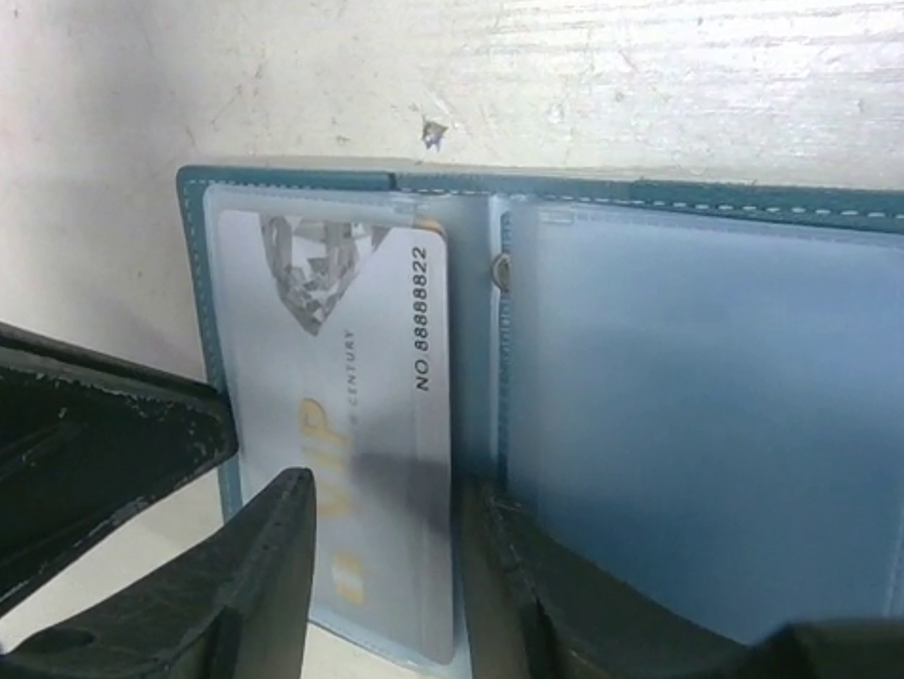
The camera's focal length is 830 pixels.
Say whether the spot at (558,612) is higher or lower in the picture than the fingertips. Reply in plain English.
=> In the picture, the spot at (558,612) appears lower than the fingertips.
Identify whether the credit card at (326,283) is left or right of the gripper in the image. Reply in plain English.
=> My answer: left.
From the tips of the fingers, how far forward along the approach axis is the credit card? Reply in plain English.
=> Around 32 mm forward.
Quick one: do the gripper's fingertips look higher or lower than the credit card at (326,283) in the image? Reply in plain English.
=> In the image, the gripper's fingertips appear lower than the credit card at (326,283).
